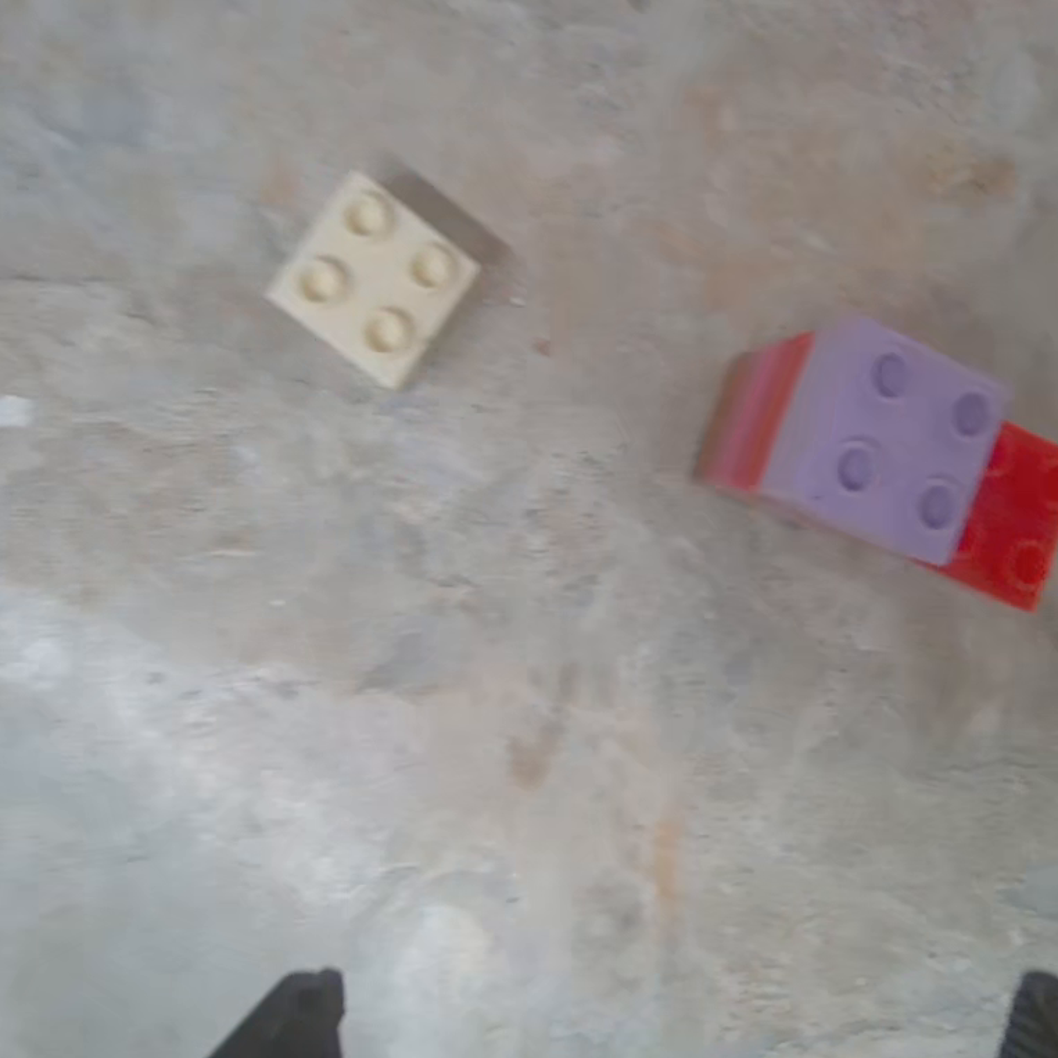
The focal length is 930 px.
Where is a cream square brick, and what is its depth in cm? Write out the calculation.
Position in the image: (376, 282)
Opposite edges: (329, 344), (419, 218)
Apparent size = sqrt((419 - 329)^2 + (344 - 218)^2) = 155 px
Physical size ≈ 3.1 cm
Distance from the camera = focal length * physical size / apparent size = 930 * 3.1 / 155 = 18.6 cm
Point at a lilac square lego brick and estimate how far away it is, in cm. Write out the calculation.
Position in the image: (893, 415)
Opposite edges: (790, 400), (981, 474)
Apparent size = sqrt((981 - 790)^2 + (474 - 400)^2) = 205 px
Physical size ≈ 3.7 cm
Distance from the camera = focal length * physical size / apparent size = 930 * 3.7 / 205 = 16.8 cm
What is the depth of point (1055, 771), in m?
0.257
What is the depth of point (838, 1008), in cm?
24.8
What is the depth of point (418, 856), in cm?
22.4
